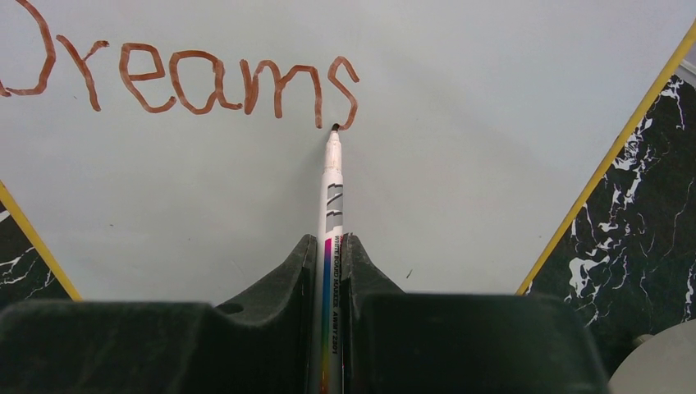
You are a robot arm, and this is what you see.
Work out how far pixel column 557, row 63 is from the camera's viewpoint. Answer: 16.9 cm
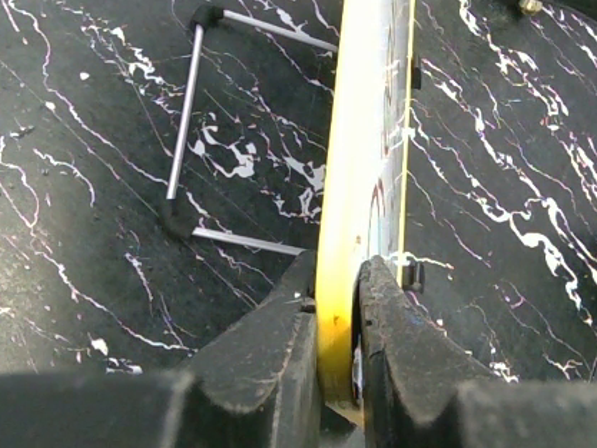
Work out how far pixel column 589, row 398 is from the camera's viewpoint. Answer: 3.3 cm
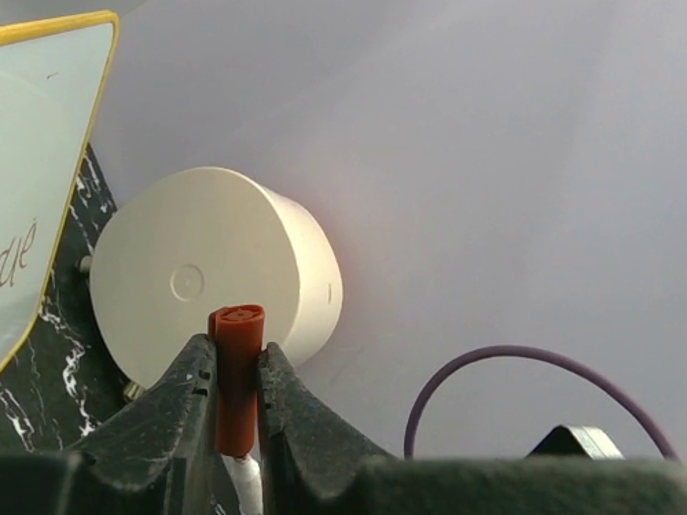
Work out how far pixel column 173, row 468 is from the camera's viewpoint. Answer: 7.0 cm
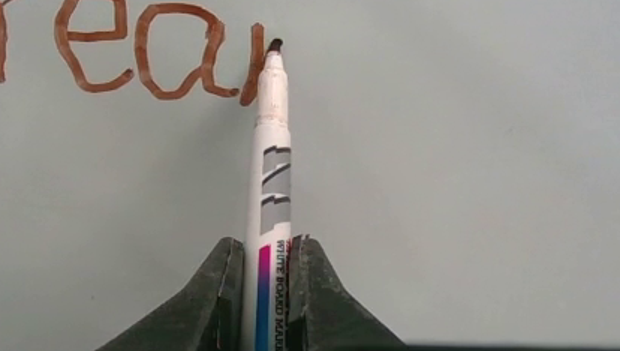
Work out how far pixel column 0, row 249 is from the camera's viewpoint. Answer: 22.5 cm
